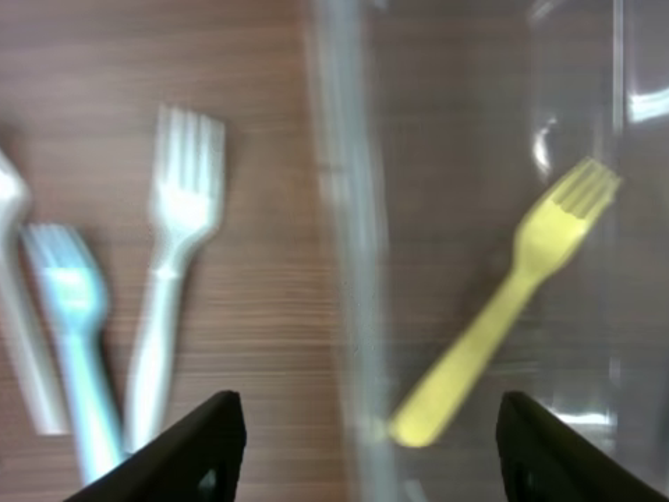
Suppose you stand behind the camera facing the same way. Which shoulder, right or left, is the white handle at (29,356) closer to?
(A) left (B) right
A
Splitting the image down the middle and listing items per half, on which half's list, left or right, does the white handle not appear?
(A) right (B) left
A
